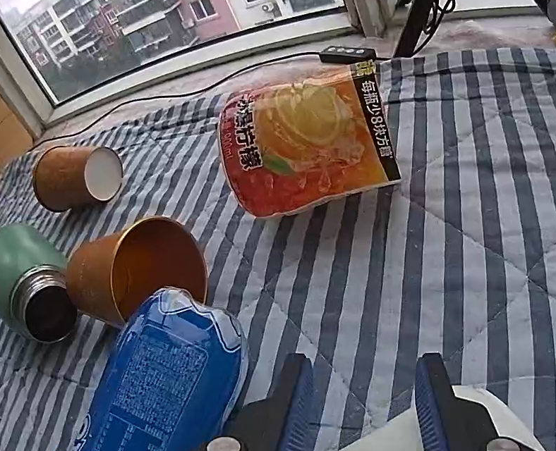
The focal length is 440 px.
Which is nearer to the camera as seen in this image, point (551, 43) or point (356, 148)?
point (356, 148)

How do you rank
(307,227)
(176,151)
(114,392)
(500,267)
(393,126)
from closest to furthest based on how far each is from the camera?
(114,392), (500,267), (307,227), (393,126), (176,151)

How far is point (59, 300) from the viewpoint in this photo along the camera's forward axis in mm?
289

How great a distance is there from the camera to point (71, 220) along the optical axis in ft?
1.433

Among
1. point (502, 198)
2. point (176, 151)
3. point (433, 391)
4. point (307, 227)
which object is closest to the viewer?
point (433, 391)

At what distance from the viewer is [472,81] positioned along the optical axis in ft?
1.030

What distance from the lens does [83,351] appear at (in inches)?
11.44

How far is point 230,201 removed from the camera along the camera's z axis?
0.332 meters

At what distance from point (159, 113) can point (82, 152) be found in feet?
0.430

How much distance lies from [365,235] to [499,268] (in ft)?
0.266

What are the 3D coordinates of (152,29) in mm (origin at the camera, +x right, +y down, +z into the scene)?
(-214, -314, 638)

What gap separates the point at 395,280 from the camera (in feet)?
0.727

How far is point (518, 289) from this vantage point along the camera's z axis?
0.614 ft

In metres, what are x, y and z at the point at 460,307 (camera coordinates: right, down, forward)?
(0.088, 0.040, 0.195)

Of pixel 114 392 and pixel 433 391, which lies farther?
pixel 114 392

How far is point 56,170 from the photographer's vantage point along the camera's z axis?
39.6 centimetres

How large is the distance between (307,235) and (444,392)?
182 millimetres

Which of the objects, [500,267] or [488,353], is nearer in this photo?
[488,353]

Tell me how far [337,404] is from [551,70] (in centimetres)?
30.0

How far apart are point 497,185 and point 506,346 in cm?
10.5

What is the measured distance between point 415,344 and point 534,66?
0.840 feet

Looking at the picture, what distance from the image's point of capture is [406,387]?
0.181 meters

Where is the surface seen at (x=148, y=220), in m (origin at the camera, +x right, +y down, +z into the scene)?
(-0.074, -0.004, 0.242)
